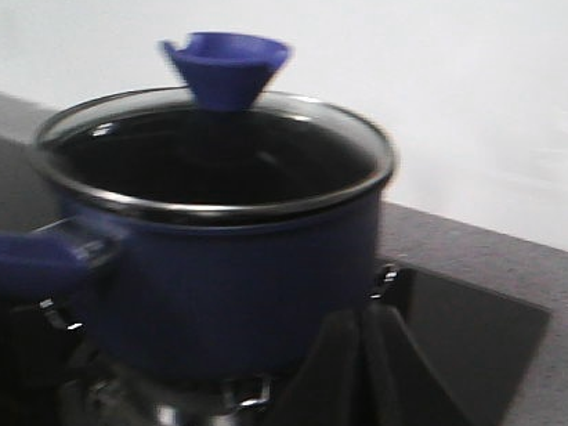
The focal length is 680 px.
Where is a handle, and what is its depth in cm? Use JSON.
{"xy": [51, 260], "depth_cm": 26.3}
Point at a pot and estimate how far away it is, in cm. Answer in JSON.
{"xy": [220, 201], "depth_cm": 27.7}
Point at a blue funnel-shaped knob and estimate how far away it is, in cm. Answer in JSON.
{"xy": [227, 67], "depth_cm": 30.4}
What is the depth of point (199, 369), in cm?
30.1
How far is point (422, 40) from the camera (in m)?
0.556
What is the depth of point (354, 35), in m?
0.583
